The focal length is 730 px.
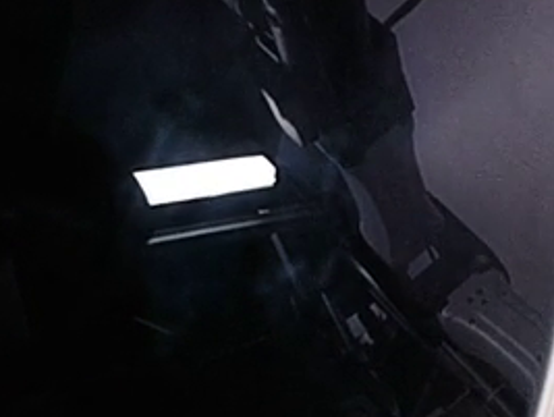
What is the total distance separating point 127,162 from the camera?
0.089 meters

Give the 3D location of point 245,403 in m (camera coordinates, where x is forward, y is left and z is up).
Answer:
(0.093, 0.004, -0.025)

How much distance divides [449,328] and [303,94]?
42mm

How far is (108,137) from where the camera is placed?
0.289 feet

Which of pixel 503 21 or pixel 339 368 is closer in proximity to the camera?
pixel 339 368

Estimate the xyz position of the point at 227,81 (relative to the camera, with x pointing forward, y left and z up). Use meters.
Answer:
(0.095, 0.006, 0.016)

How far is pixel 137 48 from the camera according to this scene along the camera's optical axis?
0.090 m

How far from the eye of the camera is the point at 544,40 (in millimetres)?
127

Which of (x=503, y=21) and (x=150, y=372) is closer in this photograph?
(x=150, y=372)

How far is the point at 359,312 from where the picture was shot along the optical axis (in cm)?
10.2

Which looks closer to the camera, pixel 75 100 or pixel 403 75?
pixel 75 100

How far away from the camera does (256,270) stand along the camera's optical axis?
3.74 inches

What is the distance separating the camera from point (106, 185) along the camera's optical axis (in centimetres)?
8.8

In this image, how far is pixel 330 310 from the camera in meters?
0.099

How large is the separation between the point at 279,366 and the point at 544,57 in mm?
76

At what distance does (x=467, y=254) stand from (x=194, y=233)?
1.85 inches

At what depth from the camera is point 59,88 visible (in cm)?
8.6

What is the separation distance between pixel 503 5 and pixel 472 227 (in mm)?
40

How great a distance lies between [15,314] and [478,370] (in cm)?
7.3

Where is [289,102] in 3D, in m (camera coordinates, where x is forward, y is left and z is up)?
(0.098, -0.002, 0.014)

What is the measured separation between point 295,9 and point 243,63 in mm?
11
